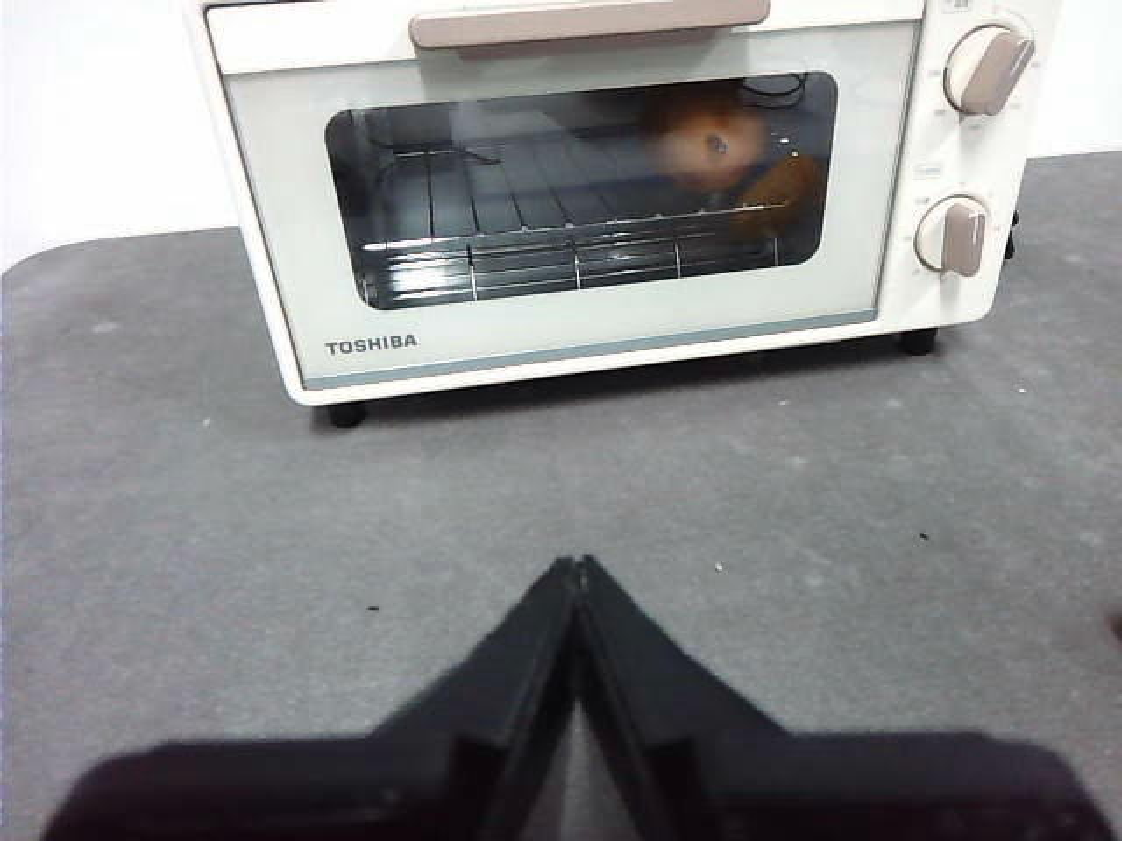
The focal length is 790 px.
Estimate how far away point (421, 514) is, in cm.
34.8
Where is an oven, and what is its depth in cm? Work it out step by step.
Pixel: (784, 184)
Endpoints: (237, 202), (1015, 202)
Apparent size = 1015 - 237 = 778 px
Actual size ≈ 35.3 cm
Distance from the camera = focal length · actual size / apparent size = 790 · 35.3 / 778 = 35.8 cm
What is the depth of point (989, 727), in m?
0.24
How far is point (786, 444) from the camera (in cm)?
37.8
